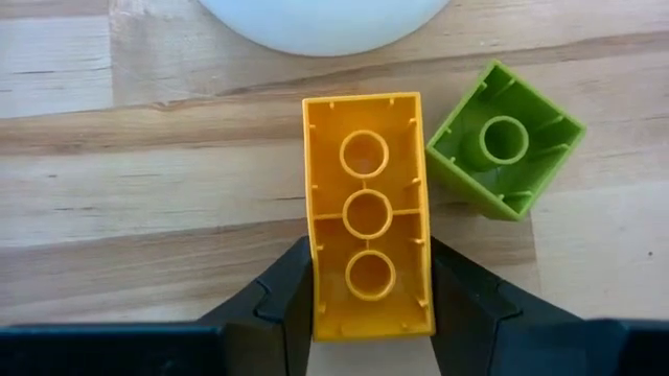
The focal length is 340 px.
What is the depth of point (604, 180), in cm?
11.1
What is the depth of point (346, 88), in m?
0.114
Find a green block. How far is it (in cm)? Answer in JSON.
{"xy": [505, 140], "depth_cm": 9.5}
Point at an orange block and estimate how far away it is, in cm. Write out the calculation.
Pixel: (363, 128)
Edges: (361, 96), (374, 338)
Size in the image = √((374 - 361)² + (338 - 96)²) = 242 px
Actual size ≈ 6.3 cm
Distance = focal length · actual size / size in the image = 340 · 6.3 / 242 = 8.9 cm
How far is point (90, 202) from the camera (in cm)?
11.3
